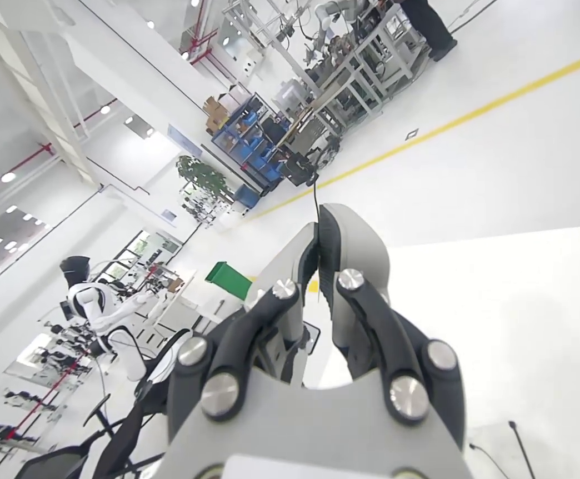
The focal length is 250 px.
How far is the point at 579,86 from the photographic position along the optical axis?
1108 mm

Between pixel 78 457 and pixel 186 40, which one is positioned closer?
pixel 78 457

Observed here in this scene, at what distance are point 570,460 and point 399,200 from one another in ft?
5.811

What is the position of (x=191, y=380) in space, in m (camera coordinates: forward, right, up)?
(0.073, -0.026, -0.037)

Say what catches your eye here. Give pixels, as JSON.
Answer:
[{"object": "zip tie", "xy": [316, 199]}]

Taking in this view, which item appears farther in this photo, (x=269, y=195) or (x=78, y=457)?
(x=269, y=195)

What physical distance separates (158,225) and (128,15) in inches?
172.37

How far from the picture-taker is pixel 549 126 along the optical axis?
3.705 ft

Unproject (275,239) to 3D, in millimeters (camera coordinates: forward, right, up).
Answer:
(3314, -158, 22)

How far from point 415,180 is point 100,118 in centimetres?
770.3

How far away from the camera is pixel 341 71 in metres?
3.389

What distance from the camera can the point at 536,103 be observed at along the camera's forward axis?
1269 millimetres

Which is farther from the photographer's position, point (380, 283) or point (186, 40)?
point (186, 40)

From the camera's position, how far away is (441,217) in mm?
1364

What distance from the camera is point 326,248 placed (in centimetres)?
10.9

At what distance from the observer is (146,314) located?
271.9cm

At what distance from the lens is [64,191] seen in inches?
256.59

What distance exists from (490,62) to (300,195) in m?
2.574
